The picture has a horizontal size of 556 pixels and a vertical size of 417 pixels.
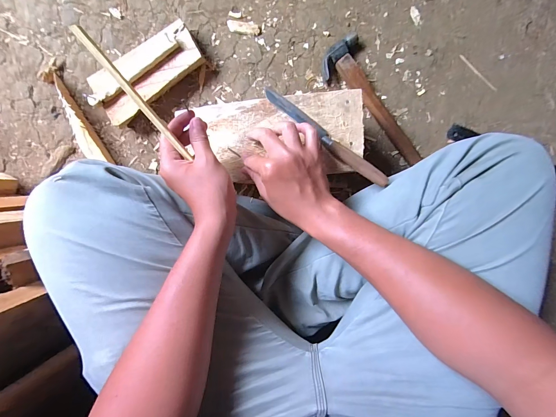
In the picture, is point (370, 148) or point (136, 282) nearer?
point (136, 282)

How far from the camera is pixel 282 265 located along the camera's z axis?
441mm

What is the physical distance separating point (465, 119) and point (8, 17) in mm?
860

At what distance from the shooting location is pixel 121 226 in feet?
1.05

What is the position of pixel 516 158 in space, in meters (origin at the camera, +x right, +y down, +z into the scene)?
(0.256, -0.054, 0.306)

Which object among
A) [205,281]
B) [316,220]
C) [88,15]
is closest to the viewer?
[205,281]

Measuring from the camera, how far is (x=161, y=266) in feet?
1.08

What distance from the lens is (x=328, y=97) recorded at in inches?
16.04

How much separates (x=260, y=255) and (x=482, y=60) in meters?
0.55

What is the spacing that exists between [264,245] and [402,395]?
0.819 feet

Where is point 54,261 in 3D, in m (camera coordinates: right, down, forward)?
(-0.241, 0.057, 0.307)

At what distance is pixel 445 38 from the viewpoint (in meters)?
0.53

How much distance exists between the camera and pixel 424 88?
534 mm

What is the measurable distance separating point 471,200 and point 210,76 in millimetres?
469

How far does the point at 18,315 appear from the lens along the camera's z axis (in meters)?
0.36

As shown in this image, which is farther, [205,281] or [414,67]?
[414,67]

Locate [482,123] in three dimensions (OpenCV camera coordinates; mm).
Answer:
(385, -161, 536)

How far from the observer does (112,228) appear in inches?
12.49

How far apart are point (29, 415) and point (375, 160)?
0.67 m

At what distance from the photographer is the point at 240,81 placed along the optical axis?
1.737 ft

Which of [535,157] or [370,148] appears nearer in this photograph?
[535,157]

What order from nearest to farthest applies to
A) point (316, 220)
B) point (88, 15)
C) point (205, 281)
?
point (205, 281) < point (316, 220) < point (88, 15)

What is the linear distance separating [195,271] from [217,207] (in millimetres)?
72
